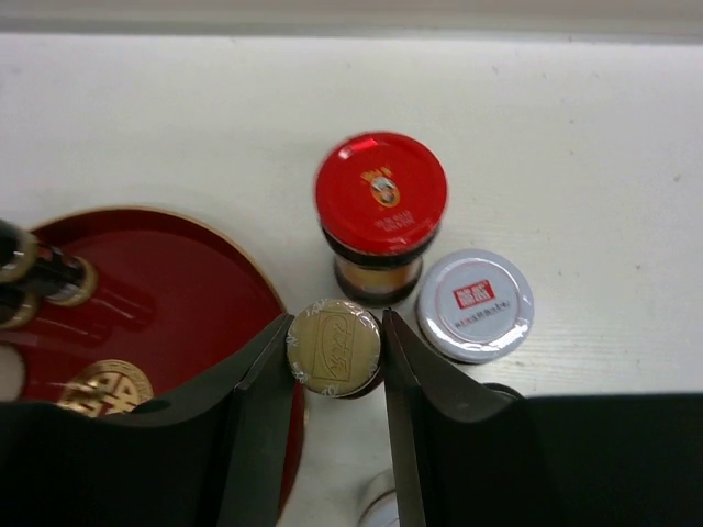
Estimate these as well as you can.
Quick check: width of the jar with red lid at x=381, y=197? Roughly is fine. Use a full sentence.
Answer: The breadth of the jar with red lid at x=381, y=197 is about 6 cm.
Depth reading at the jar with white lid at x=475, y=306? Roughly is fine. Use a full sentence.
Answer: The distance between the lens and the jar with white lid at x=475, y=306 is 23 cm.
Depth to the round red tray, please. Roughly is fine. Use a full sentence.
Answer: From the viewpoint of this photo, the round red tray is 33 cm away.
